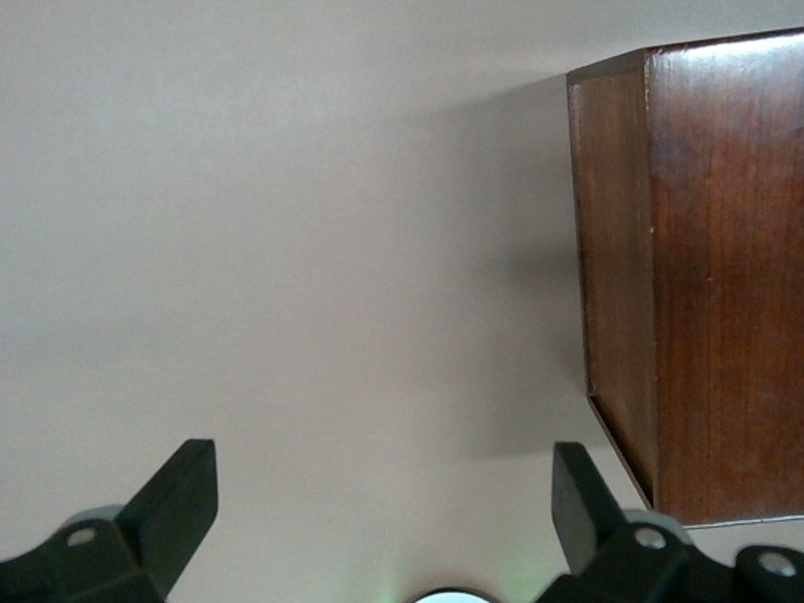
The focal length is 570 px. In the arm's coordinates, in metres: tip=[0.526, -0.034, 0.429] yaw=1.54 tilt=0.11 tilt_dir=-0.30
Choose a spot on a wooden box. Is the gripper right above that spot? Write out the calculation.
Wooden box: pixel (732, 154)
Spot straight below the gripper: (422, 233)
Gap right in the image ≈ 0.202 m
Gap up in the image ≈ 0.082 m
Image right, in the arm's axes = (cos(yaw), sin(yaw)) = (cos(1.54), sin(1.54)) = (0.031, 1.000)
Image up, in the arm's axes = (-sin(yaw), cos(yaw)) = (-1.000, 0.031)
Move = gap right · image right + gap up · image up = 0.202 · (0.031, 1.000) + 0.082 · (-1.000, 0.031) = (-0.076, 0.205) m
Goal = tip + move = (0.526, -0.034) + (-0.076, 0.205) = (0.450, 0.171) m
Length of the move = √((-0.076)² + 0.205²) = 0.219 m
Lined up (within 0.02 m)? 0.219 ≥ 0.02, so no
